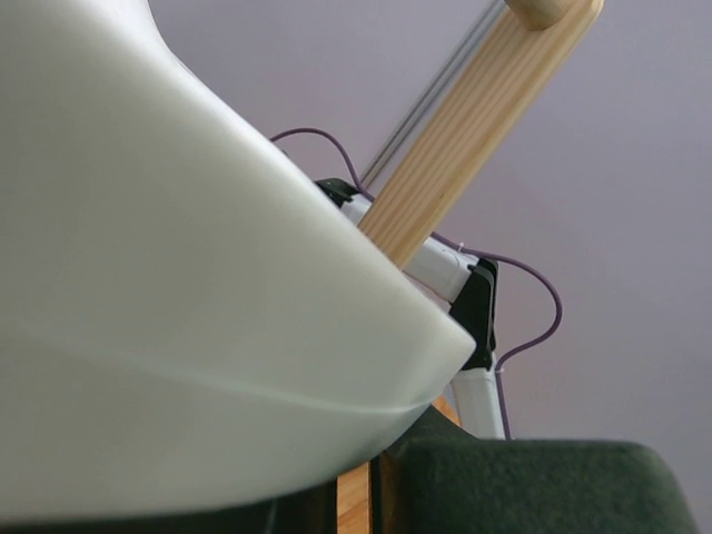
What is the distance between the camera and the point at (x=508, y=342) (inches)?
34.7 in

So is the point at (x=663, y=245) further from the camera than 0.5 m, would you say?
Yes

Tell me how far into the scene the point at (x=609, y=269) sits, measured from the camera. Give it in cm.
77.9 cm

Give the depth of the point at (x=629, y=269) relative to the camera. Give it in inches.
30.1 in

